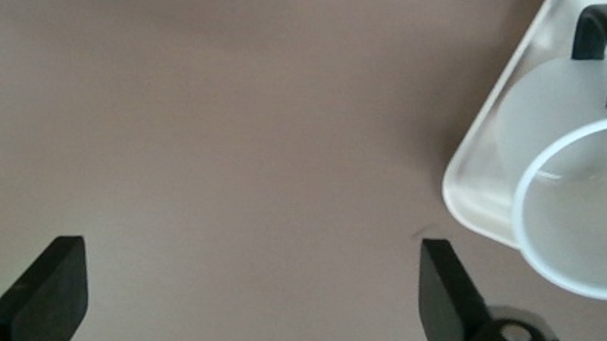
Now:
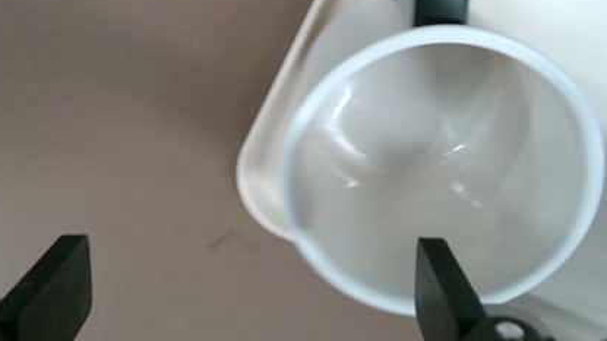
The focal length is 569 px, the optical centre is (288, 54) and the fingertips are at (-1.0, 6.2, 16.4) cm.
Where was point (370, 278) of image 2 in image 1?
[574, 273]
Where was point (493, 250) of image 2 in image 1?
out of view
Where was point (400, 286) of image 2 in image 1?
[593, 277]
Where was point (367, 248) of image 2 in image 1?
[565, 248]
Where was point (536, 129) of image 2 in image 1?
out of view
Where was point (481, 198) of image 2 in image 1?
out of view
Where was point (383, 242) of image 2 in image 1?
[574, 243]
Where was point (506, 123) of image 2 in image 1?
out of view
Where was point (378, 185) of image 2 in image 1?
[557, 196]
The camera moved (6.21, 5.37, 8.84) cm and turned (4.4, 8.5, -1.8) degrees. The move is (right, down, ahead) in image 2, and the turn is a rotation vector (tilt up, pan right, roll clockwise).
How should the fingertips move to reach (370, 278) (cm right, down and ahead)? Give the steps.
In image 1: (574, 273)
Lens distortion: small
Without the rotation = (574, 273) rotated by (-4.4, -8.5, 1.8) degrees = (475, 317)
Disparity in x = 475 - 370 = 105 px
Pixels from centre = 475 - 288 = 187 px
Depth = (focal length * move right - pixels from centre * move ahead) / disparity = (569 * 6.21 - 187 * 8.84) / 105 = (3533.49 - 1653.08) / 105 = 1880.41 / 105 = 17.9 cm
Right of the camera = (x - centre x) * depth / focal length = (370 - 288) * 17.9 / 569 = 2.6 cm
Down from the camera = (y - centre y) * depth / focal length = (278 - 54) * 17.9 / 569 = 7.0 cm
From the fingertips = (right, down, depth) - fingertips = (2.6, 7.0, 17.9) - (-1.0, 6.2, 16.4) = (3.6, 0.8, 1.5) cm
Is that point where the fingertips would close? maybe
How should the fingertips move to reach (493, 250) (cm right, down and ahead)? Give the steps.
In image 1: out of view, so can't triangulate
Depth by eye ~ 19.1 cm
Right of the camera = (x - centre x) * depth / focal length = (493 - 288) * 19.1 / 569 = 6.9 cm
Down from the camera = (y - centre y) * depth / focal length = (250 - 54) * 19.1 / 569 = 6.6 cm
From the fingertips = (right, down, depth) - fingertips = (6.9, 6.6, 19.1) - (-1.0, 6.2, 16.4) = (7.9, 0.4, 2.7) cm
Is that point where the fingertips would close? no
